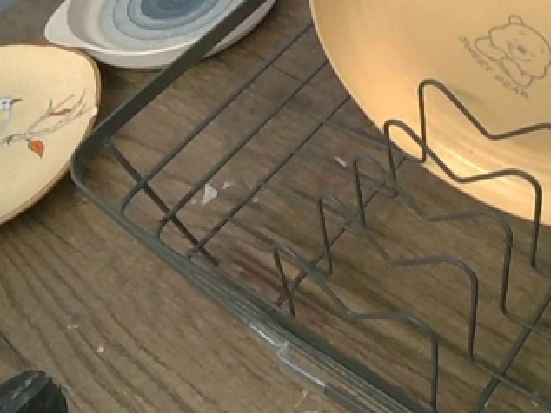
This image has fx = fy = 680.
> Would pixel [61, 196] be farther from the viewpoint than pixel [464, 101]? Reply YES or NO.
YES
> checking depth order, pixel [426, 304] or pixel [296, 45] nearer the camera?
pixel [426, 304]
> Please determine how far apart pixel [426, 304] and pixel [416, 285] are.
~13 millimeters
